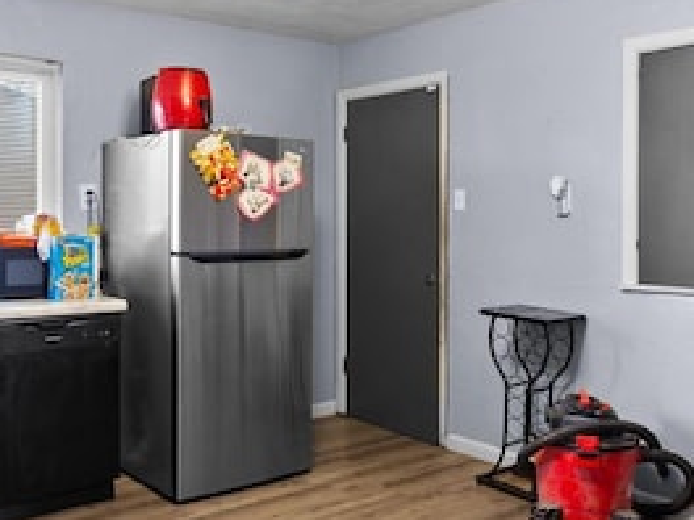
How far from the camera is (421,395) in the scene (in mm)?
4618

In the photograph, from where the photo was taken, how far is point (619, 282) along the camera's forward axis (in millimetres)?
3656

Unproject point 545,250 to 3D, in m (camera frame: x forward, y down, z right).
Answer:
(3.97, -0.05, 0.96)

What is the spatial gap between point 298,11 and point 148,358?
202cm

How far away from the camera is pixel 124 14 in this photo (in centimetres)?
421

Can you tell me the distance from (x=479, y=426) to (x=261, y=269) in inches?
58.8

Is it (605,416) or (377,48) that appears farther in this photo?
(377,48)

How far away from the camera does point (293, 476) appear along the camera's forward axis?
13.0 ft

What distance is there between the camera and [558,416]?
3.38 meters

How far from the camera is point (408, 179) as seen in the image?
4.66 m

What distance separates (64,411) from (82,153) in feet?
4.53

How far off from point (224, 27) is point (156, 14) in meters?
0.44

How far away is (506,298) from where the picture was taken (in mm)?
4149

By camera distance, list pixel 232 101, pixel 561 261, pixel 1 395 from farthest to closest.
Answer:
1. pixel 232 101
2. pixel 561 261
3. pixel 1 395

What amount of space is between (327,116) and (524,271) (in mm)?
1747

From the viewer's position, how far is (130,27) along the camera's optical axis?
13.9 ft

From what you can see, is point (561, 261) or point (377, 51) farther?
point (377, 51)

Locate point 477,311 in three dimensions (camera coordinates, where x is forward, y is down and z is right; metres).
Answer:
(4.31, 0.27, 0.68)

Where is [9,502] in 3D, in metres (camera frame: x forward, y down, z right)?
(3.25, 0.99, -1.39)

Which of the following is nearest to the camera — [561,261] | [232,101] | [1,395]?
[1,395]

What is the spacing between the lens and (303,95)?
4.99m

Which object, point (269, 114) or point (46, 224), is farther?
point (269, 114)

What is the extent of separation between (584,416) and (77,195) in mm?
2633
